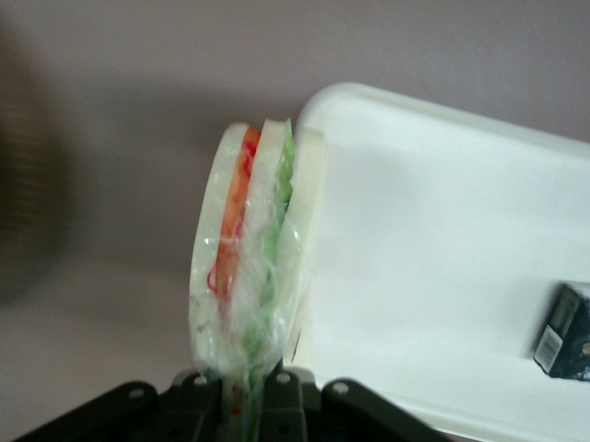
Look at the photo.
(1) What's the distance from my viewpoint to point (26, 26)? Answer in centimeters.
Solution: Depth: 24.6 cm.
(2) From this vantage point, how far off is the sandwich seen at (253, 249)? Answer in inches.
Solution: Estimated at 5.1 in.
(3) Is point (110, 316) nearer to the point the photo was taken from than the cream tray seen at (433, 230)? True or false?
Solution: False.
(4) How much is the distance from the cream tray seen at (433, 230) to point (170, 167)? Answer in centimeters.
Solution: 20.5 cm
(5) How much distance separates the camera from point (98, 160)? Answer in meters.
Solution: I'd estimate 0.275 m.
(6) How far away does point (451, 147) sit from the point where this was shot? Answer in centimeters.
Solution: Depth: 24.7 cm.
